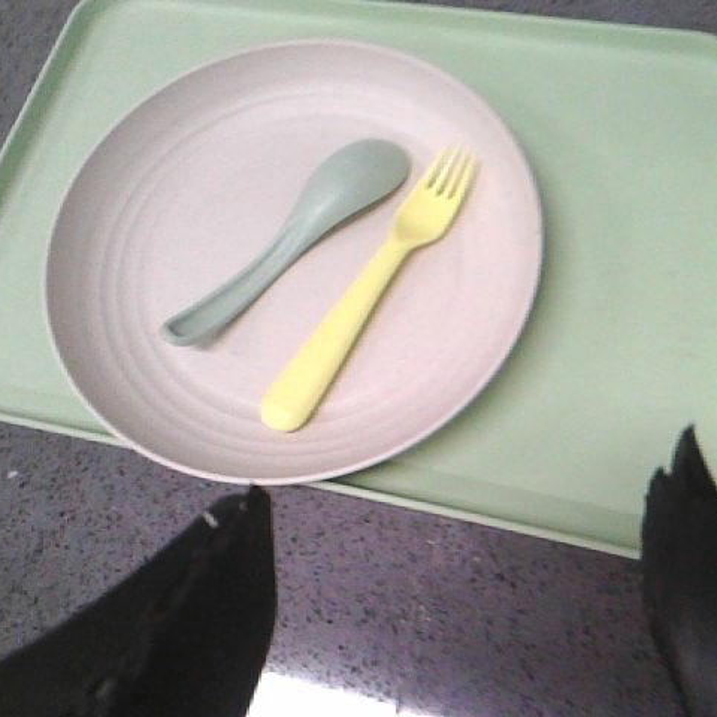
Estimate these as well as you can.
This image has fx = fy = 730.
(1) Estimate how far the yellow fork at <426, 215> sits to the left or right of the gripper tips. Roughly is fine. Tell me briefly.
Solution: 0.01 metres left or so.
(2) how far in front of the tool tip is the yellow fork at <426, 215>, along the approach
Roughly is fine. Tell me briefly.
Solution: About 0.26 metres, forward only.
